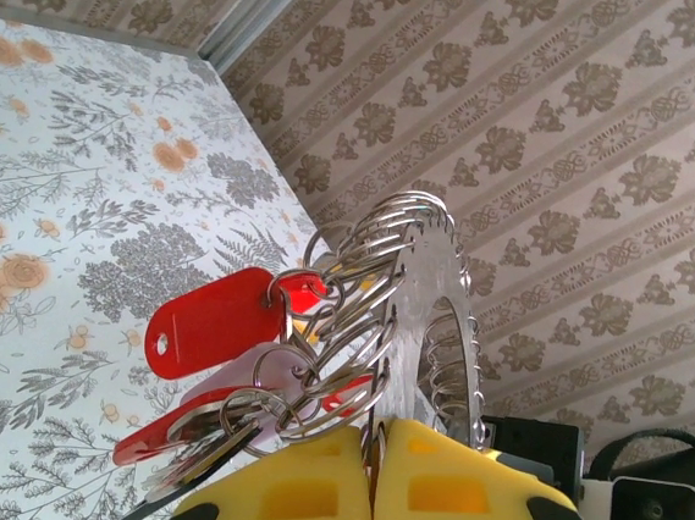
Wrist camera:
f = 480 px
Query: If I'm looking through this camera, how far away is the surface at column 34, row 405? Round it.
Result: 33 centimeters
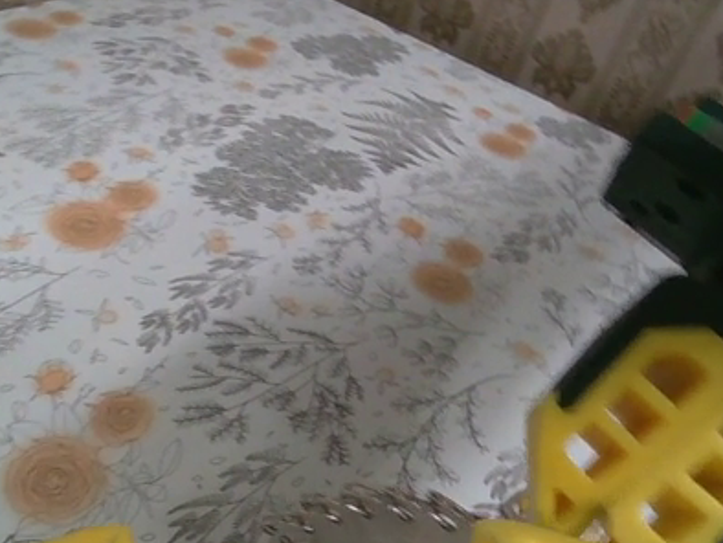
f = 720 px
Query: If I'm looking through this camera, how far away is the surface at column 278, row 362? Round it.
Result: 37 centimeters
